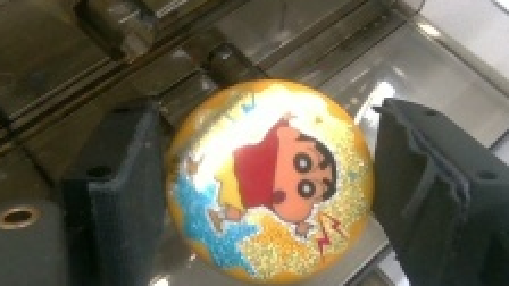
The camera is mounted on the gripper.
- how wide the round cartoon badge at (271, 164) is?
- 4 centimeters
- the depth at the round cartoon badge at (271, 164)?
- 9 centimeters
